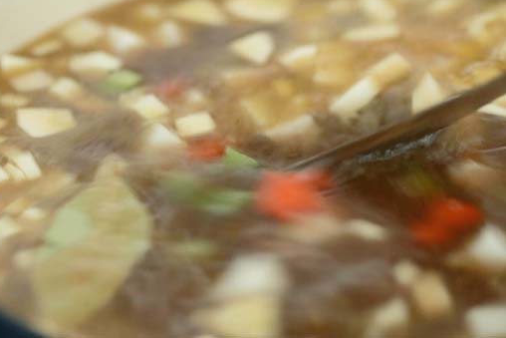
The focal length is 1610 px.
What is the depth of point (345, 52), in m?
0.669
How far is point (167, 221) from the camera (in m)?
0.546
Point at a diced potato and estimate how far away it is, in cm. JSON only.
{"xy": [252, 277], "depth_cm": 52.6}
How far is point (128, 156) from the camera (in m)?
0.596
